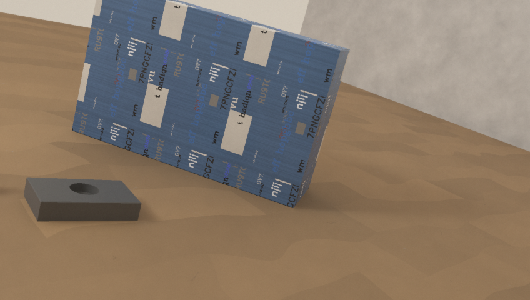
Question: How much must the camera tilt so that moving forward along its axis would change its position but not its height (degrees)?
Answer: 14

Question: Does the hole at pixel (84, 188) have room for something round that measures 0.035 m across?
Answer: no

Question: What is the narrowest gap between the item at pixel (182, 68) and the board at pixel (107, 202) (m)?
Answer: 0.103

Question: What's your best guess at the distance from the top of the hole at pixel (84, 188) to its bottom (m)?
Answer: 0.006

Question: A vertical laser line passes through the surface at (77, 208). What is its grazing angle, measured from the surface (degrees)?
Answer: 0

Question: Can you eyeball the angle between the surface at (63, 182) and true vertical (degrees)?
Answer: 90

